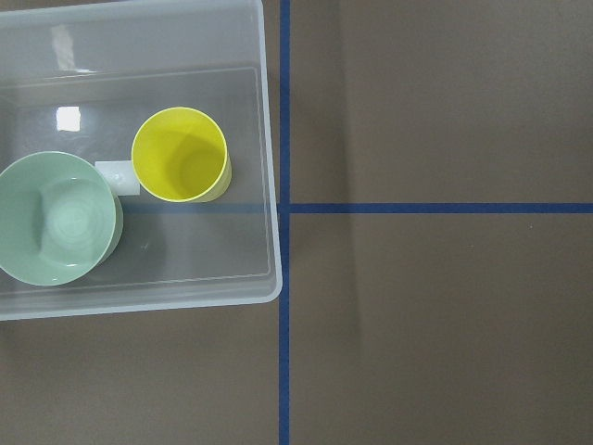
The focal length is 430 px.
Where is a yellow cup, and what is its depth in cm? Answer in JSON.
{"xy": [180, 153], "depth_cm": 41.5}
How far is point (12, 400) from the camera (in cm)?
41.3
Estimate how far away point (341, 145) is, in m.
0.429
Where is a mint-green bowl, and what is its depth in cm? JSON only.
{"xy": [60, 210], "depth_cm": 42.6}
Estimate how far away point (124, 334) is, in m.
0.417
